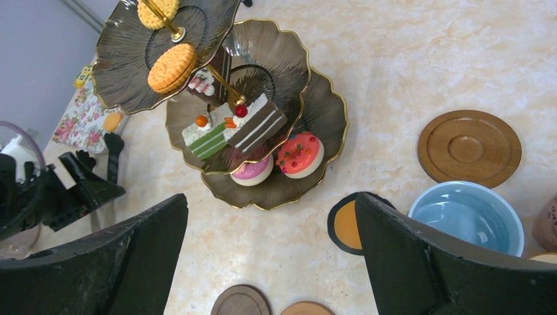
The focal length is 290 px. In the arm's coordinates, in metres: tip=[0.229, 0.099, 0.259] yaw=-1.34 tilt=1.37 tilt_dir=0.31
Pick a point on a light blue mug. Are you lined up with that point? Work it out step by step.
Light blue mug: pixel (459, 207)
Where the gripper would land if it went straight down: (344, 262)
Offset right in the image ≈ 0.139 m
Offset up in the image ≈ 0.050 m
Image right, in the arm's axes = (cos(yaw), sin(yaw)) = (cos(-1.34), sin(-1.34)) = (0.229, -0.973)
Image up, in the arm's axes = (-sin(yaw), cos(yaw)) = (0.973, 0.229)
Move = offset right · image right + offset up · image up = 0.139 · (0.229, -0.973) + 0.050 · (0.973, 0.229) = (0.080, -0.124) m
New position = tip + move = (0.229, 0.099) + (0.080, -0.124) = (0.309, -0.025) m
Distance to move = √(0.080² + (-0.124)²) = 0.148 m
Lined up (within 0.02 m)? 0.148 ≥ 0.02, so no
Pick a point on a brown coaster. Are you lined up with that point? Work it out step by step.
Brown coaster: pixel (469, 144)
Where the gripper would land if it went straight down: (344, 262)
Offset right in the image ≈ 0.172 m
Offset up in the image ≈ 0.130 m
Image right, in the arm's axes = (cos(yaw), sin(yaw)) = (cos(-1.34), sin(-1.34)) = (0.229, -0.973)
Image up, in the arm's axes = (-sin(yaw), cos(yaw)) = (0.973, 0.229)
Move = offset right · image right + offset up · image up = 0.172 · (0.229, -0.973) + 0.130 · (0.973, 0.229) = (0.166, -0.138) m
New position = tip + move = (0.229, 0.099) + (0.166, -0.138) = (0.395, -0.039) m
Distance to move = √(0.166² + (-0.138)²) = 0.216 m
Lined up (within 0.02 m)? 0.216 ≥ 0.02, so no
